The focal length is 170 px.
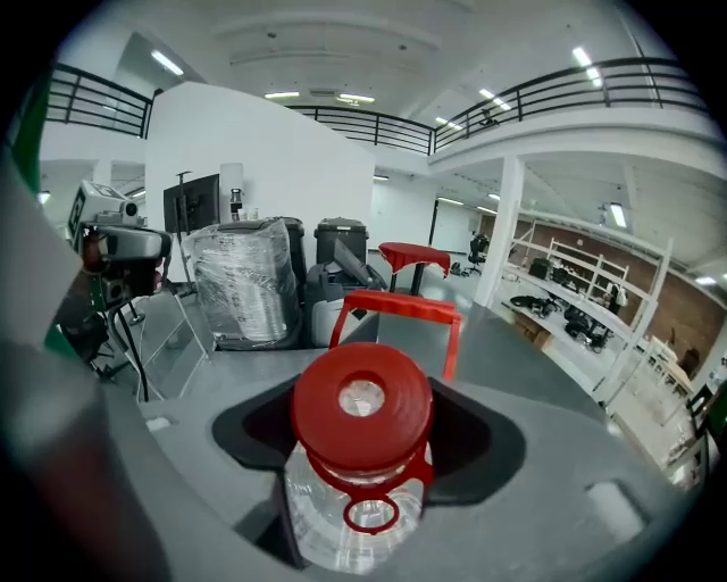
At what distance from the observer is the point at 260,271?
979mm

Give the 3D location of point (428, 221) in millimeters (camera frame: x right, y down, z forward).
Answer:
(2067, -2314, 5251)

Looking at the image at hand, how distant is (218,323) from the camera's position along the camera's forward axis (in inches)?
39.29

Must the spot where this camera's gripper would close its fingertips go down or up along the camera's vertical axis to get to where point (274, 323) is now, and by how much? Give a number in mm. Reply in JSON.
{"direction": "down", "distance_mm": 173}

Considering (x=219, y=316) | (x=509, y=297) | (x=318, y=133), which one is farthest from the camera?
(x=509, y=297)

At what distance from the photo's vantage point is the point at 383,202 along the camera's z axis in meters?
4.688

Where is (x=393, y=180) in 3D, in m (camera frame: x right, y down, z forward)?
(0.800, -3.231, 4.460)

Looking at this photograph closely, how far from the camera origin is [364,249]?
1833 millimetres

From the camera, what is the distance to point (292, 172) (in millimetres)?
1919

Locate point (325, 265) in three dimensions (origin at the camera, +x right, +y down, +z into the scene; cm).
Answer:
(-33.6, -21.4, 139.3)

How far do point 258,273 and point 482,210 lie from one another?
7.847 metres

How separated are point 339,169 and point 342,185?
0.742 ft

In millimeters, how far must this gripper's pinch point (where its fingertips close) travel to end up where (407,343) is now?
1629

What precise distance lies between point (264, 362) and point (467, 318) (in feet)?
7.730

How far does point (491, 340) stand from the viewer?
1710mm

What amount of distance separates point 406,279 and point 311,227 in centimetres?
194.5

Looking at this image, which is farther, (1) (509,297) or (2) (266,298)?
(1) (509,297)

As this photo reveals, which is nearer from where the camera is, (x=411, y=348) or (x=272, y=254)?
(x=272, y=254)

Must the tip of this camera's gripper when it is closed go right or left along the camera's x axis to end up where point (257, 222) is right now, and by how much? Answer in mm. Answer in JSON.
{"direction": "left", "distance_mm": 682}

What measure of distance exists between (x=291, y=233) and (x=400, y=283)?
2030 mm

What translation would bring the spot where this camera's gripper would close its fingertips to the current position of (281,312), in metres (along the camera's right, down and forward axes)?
(-0.597, 0.095, 1.040)

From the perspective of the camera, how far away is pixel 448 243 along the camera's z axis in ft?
21.297

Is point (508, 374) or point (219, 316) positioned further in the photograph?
point (508, 374)

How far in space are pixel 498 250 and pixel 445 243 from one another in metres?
4.743

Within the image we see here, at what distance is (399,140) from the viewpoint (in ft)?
10.327

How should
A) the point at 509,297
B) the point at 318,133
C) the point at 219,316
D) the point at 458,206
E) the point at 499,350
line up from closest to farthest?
the point at 219,316 → the point at 499,350 → the point at 318,133 → the point at 509,297 → the point at 458,206

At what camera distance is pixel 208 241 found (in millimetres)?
805
